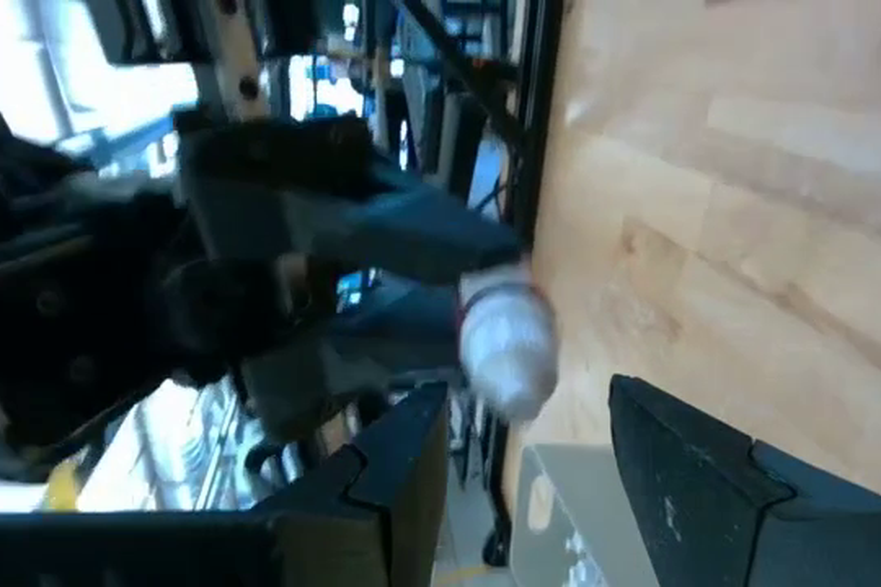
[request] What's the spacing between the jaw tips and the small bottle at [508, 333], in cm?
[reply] 2 cm.
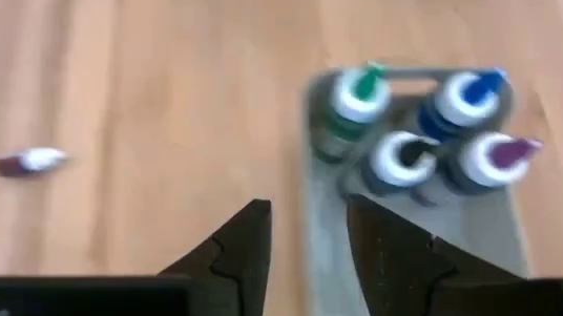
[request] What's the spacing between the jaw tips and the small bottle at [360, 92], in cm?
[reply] 10 cm.
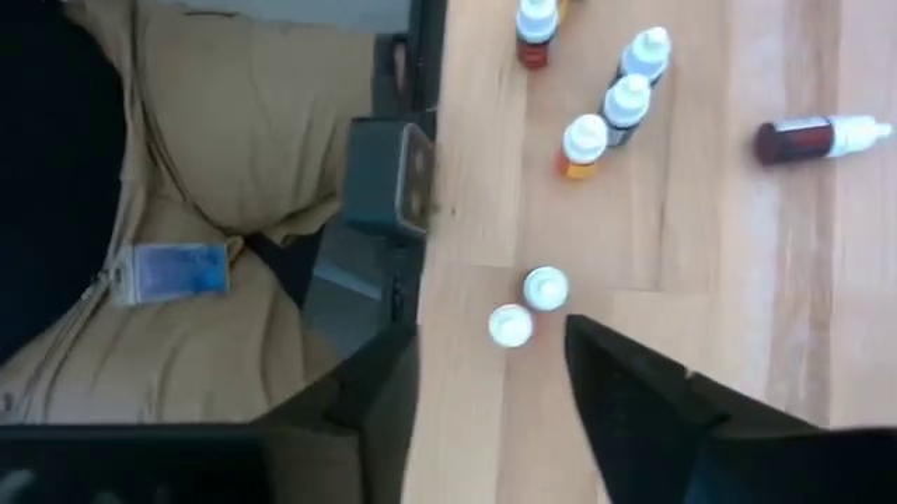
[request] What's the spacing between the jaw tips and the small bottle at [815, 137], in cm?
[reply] 18 cm.
